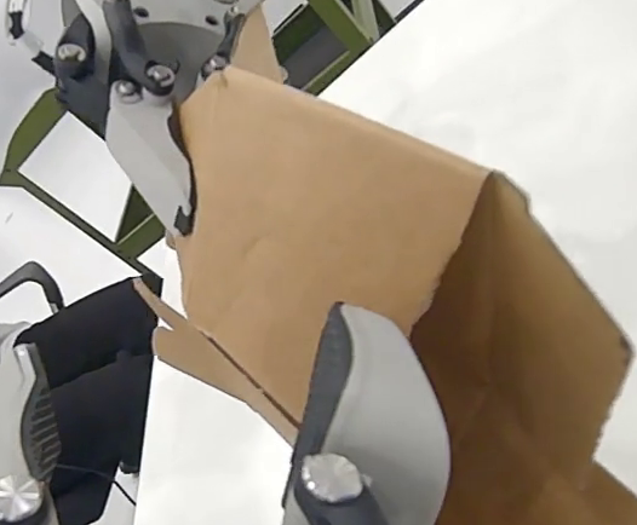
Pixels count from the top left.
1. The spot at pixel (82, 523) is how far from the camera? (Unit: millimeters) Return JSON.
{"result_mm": 746}
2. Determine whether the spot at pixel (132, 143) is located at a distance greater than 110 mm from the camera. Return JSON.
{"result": true}
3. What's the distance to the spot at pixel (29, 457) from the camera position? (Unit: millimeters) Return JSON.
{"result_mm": 82}
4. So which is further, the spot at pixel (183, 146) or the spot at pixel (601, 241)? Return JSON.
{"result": "spot at pixel (601, 241)"}
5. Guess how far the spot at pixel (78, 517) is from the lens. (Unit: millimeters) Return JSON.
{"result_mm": 742}
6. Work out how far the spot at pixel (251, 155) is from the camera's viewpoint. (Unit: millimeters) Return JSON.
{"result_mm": 155}
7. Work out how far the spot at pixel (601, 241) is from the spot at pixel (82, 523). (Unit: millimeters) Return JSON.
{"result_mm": 744}
